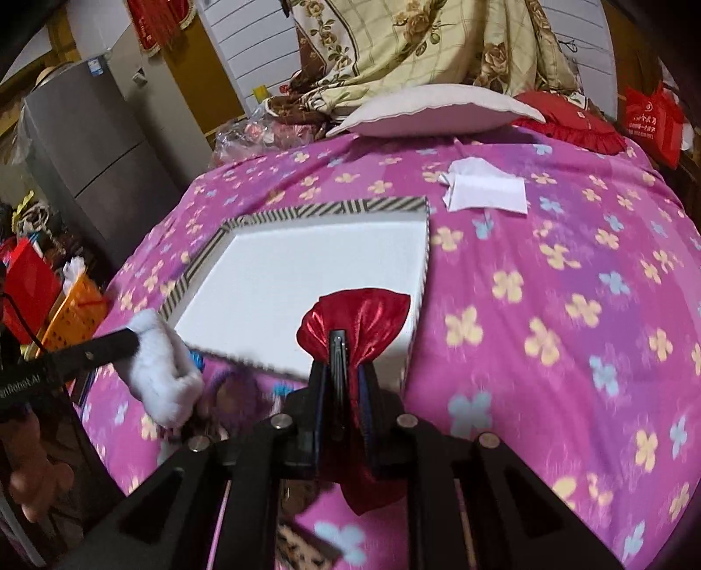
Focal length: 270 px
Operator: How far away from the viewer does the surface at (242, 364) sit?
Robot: 23.7 cm.
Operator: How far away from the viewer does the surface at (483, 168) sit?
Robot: 33.1 cm.
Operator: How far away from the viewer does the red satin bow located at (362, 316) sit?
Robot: 13.1 cm.
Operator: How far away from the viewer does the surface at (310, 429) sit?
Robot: 7.7 cm.
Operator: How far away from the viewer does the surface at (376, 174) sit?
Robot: 44.1 cm.
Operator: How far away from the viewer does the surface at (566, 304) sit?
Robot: 18.8 cm.
